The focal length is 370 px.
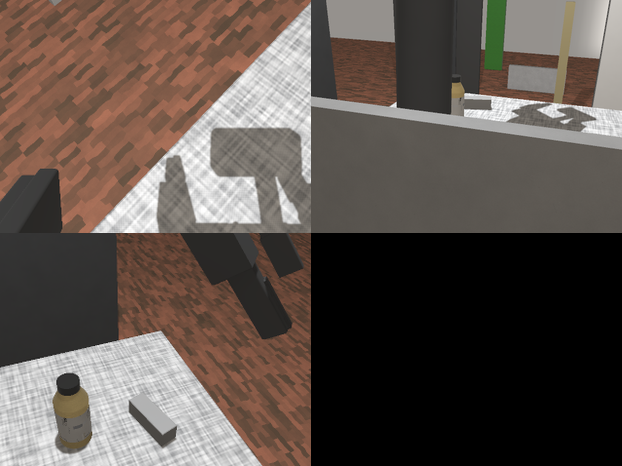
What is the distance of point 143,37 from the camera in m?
1.263

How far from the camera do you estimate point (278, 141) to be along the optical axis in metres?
0.435

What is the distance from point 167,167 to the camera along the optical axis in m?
0.437

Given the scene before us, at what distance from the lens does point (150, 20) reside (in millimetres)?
1285

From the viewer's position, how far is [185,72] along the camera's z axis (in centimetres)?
120.5

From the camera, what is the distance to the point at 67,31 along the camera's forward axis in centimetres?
129.8

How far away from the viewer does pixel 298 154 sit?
428 millimetres
